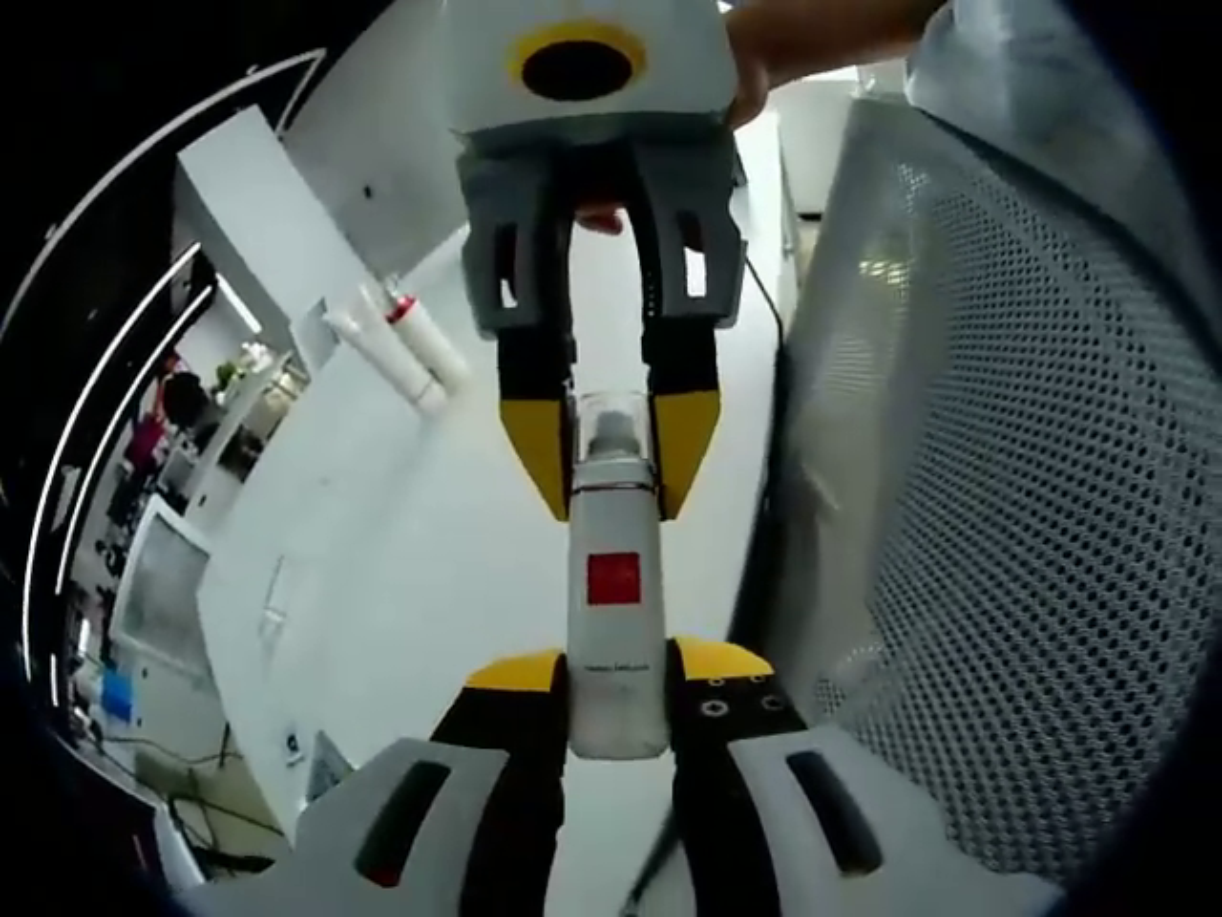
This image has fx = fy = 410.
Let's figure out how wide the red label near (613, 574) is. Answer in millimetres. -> Close to 15mm.
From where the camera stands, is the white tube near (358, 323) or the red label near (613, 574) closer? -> The nearer one is the red label.
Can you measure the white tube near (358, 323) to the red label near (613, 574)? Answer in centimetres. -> Straight line: 40.6cm.
